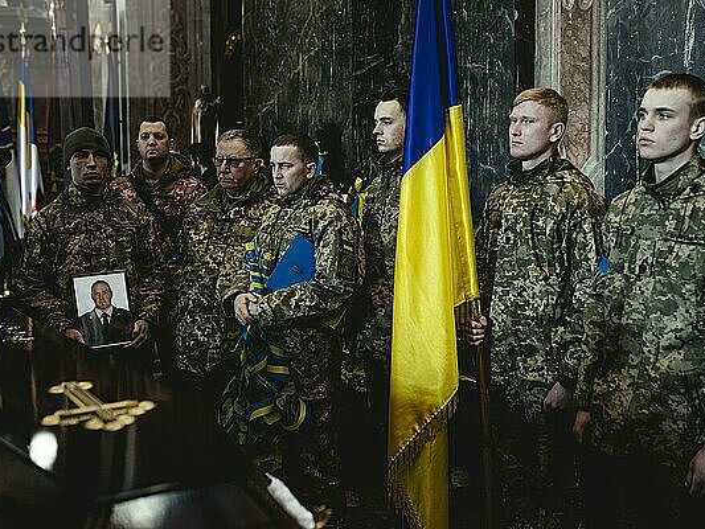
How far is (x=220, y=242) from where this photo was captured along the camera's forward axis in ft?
13.9

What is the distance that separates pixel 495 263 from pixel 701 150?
0.77 meters

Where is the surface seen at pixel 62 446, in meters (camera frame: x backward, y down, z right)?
(-2.05, 0.38, -0.60)

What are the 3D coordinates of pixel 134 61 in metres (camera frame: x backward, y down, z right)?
(-8.19, -1.69, -1.82)

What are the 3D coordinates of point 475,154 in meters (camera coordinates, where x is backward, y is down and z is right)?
(-4.45, -0.50, 0.56)

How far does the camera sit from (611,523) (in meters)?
2.86

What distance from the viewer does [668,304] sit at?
2.64 metres

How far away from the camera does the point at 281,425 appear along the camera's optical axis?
3.56 meters

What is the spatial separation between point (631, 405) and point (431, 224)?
2.59 feet

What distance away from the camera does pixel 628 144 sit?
357cm

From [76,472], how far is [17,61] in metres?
6.85

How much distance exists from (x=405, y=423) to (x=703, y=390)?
2.92 ft

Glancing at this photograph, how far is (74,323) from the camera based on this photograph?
4008mm

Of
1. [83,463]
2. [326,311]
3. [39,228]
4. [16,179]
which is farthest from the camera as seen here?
[16,179]

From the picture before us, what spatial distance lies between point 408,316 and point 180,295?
161cm

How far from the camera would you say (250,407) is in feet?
11.7

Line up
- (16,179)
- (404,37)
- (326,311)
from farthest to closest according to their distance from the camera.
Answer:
(16,179) → (404,37) → (326,311)

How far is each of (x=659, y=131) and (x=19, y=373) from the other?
186 cm

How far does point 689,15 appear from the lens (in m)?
3.26

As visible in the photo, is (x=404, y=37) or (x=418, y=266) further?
(x=404, y=37)

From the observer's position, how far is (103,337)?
4012 millimetres

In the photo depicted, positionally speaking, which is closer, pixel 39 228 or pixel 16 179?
pixel 39 228

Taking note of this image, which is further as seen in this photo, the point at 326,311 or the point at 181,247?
the point at 181,247
